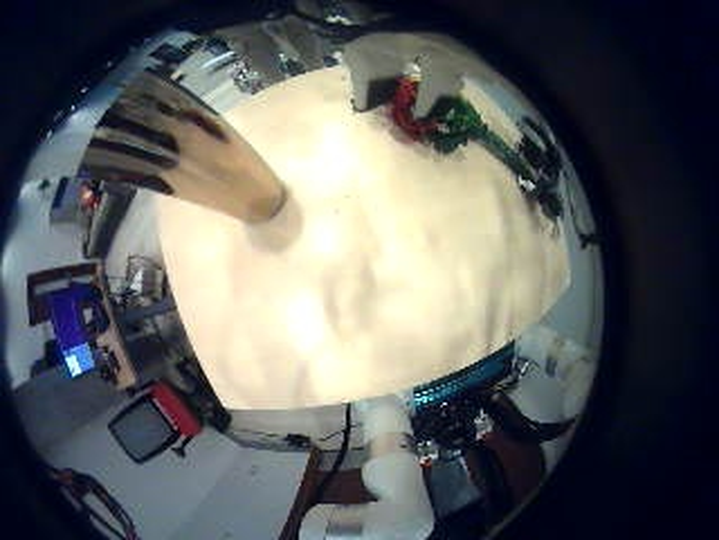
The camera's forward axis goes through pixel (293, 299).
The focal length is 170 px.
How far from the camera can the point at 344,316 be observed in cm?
29.6

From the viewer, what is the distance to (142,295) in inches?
52.38

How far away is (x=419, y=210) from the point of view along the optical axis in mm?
227

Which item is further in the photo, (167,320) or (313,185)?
(167,320)

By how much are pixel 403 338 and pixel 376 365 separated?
0.07 meters

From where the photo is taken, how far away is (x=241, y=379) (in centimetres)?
39.0

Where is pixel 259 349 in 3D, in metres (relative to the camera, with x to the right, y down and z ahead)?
(-0.081, 0.112, 0.359)

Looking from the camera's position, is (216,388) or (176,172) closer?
(176,172)

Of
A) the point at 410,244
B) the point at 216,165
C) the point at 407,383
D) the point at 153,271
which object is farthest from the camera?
the point at 153,271

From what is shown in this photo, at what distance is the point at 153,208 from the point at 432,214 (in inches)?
95.22

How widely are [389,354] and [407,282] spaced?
0.446ft

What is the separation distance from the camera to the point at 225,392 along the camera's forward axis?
0.42 metres

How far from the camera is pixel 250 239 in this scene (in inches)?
12.64

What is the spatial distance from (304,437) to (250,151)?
1.90 m

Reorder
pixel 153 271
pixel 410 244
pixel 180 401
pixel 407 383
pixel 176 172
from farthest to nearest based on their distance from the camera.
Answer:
1. pixel 153 271
2. pixel 180 401
3. pixel 407 383
4. pixel 410 244
5. pixel 176 172

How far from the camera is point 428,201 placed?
0.716 ft

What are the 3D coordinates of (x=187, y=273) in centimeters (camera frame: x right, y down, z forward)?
(-27.6, -6.6, 38.2)

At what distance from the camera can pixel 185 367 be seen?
4.769ft

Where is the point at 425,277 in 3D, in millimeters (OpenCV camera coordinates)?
(222, -37, 244)

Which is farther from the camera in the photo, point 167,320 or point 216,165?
point 167,320

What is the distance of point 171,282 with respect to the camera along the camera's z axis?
15.87 inches

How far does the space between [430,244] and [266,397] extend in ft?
1.56

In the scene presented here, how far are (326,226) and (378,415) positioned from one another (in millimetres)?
377
